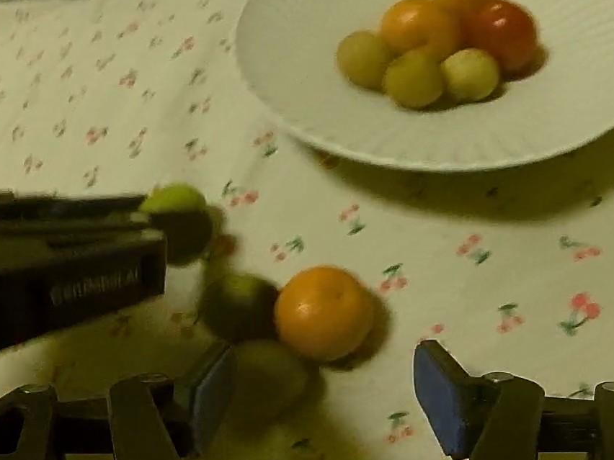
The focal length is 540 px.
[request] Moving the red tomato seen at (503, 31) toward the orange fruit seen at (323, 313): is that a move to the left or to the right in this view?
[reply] left
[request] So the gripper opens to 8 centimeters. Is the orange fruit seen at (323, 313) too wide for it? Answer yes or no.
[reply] no
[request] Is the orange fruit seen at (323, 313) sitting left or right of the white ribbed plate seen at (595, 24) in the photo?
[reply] left
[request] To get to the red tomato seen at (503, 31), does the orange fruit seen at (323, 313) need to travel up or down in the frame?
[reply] up
